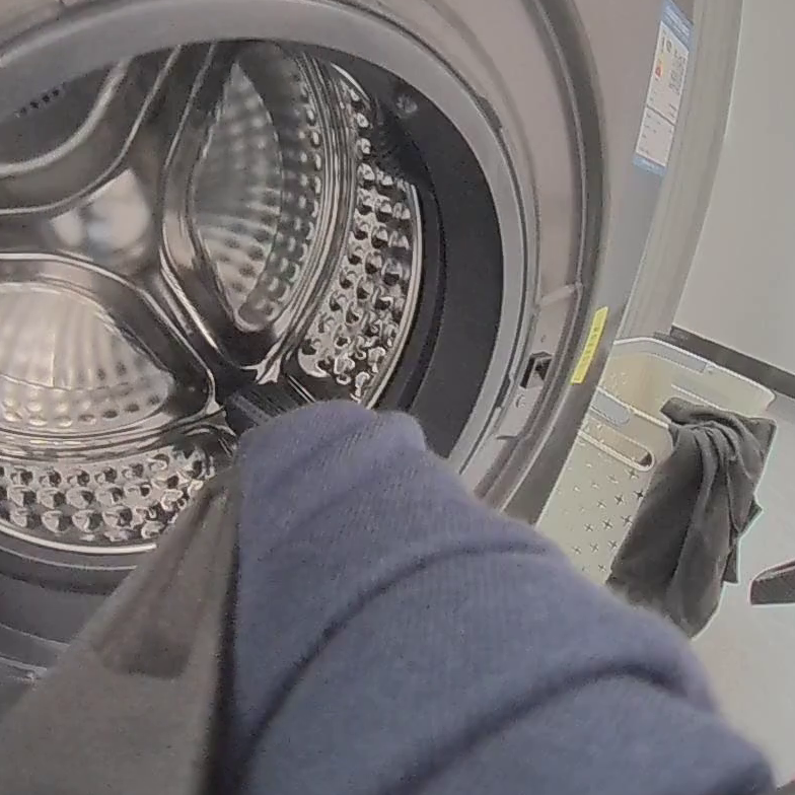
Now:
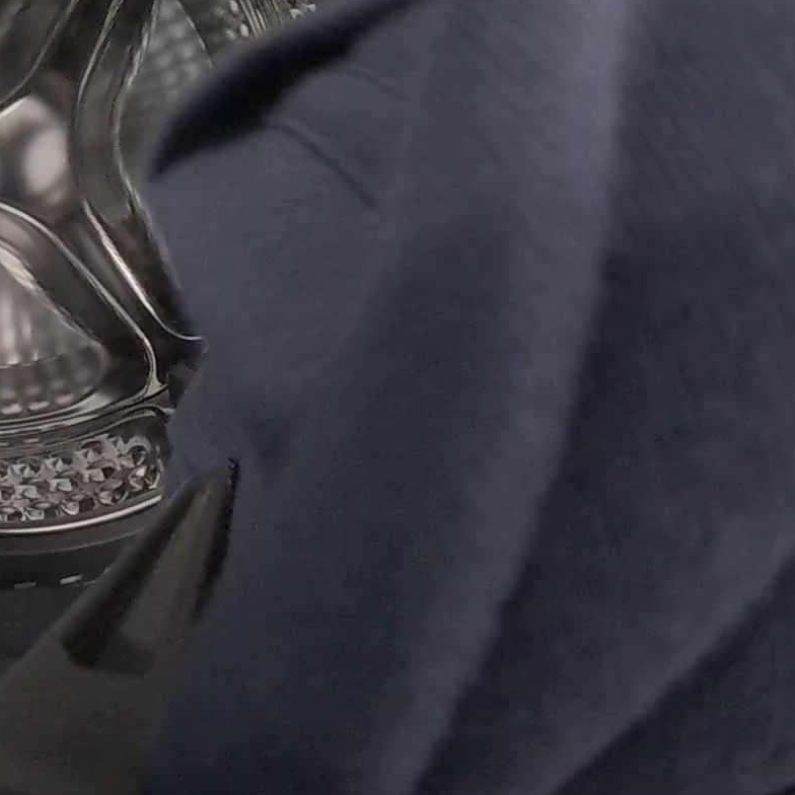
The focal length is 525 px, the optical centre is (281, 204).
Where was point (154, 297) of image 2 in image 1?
[217, 333]
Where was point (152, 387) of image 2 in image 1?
[211, 408]
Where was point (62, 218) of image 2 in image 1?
[141, 268]
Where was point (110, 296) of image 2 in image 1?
[178, 333]
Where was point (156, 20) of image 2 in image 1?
[229, 95]
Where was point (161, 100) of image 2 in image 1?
[230, 165]
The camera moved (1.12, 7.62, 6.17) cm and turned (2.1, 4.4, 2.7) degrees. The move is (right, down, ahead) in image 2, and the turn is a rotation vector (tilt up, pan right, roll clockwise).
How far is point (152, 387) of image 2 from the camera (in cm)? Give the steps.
Same point in image 1: (211, 408)
Lens distortion: too large to triangulate
Depth ≈ 46.8 cm
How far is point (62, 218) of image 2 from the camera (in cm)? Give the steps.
Same point in image 1: (141, 268)
Lens distortion: too large to triangulate
Depth ≈ 38.6 cm
